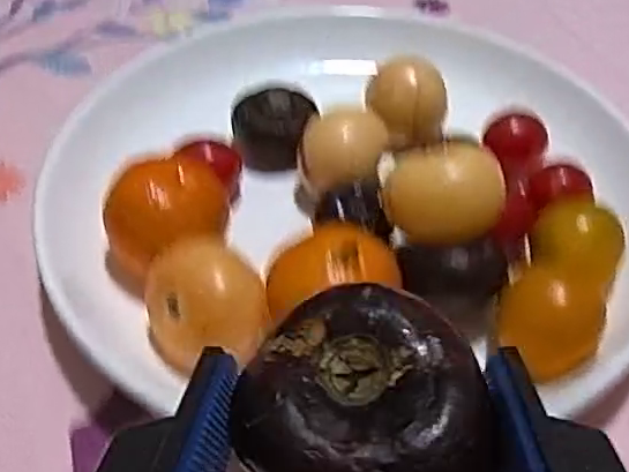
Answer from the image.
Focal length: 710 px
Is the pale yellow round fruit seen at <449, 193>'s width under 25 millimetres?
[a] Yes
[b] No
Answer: b
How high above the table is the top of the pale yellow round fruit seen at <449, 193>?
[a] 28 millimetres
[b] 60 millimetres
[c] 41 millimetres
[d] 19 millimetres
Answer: b
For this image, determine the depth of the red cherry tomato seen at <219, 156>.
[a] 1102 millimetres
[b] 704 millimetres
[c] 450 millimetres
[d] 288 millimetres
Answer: d
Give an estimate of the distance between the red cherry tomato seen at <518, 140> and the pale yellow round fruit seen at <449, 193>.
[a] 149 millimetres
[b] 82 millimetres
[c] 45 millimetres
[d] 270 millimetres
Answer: b
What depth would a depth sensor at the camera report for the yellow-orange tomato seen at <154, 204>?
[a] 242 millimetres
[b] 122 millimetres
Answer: a
